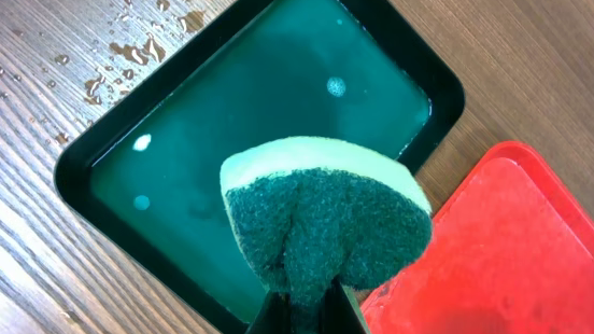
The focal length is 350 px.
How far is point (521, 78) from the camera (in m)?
0.369
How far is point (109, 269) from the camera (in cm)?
24.6
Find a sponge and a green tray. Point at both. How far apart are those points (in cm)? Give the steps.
Sponge: at (324, 220), depth: about 7.5 cm
Green tray: at (277, 97), depth: about 28.9 cm
Offset in the image plane: about 7.8 cm
Depth offset = 28.9 - 7.5 = 21.4 cm
Straight-line distance = sqrt(offset in the image plane^2 + depth offset^2) = sqrt(7.8^2 + 21.4^2) = 22.8 cm
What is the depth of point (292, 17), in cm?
29.9
